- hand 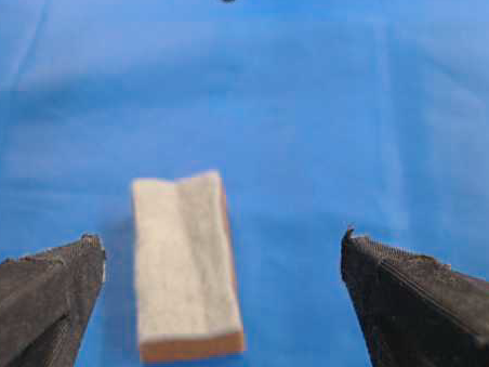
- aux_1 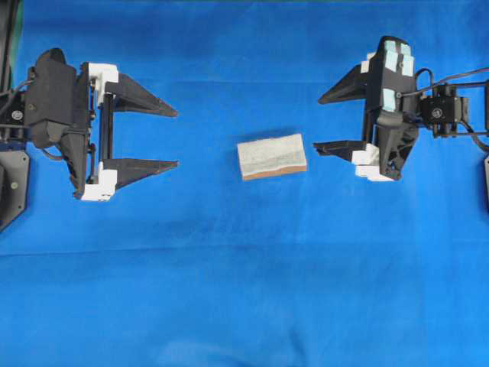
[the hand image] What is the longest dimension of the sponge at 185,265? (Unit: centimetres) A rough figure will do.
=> 10 cm.
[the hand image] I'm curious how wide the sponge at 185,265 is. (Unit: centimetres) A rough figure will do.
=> 5 cm.
